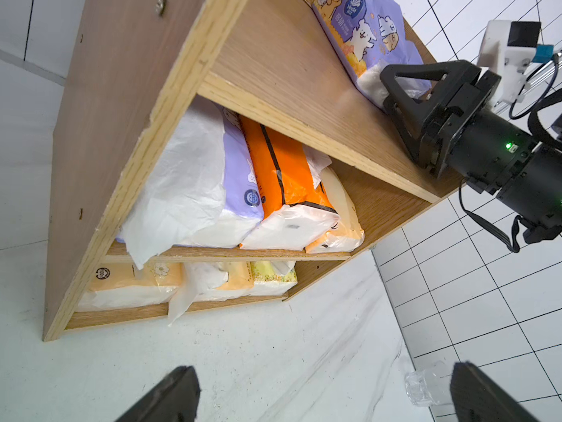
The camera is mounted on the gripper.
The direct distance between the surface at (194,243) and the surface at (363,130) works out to 168 millimeters.
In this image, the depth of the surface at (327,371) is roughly 481 millimeters.
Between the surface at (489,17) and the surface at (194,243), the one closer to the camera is the surface at (194,243).
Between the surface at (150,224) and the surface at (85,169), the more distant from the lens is the surface at (85,169).
